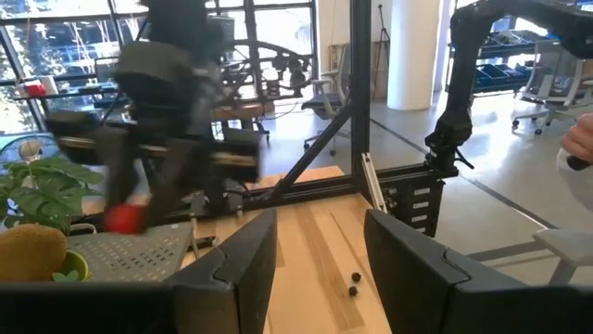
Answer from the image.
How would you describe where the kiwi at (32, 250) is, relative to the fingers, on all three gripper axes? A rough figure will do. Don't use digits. Left twenty-three centimetres / down nine centimetres / forward eleven centimetres.
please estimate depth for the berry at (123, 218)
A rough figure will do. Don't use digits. Twenty-one centimetres.
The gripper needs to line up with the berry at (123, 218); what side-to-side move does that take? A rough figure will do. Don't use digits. Left fourteen centimetres.
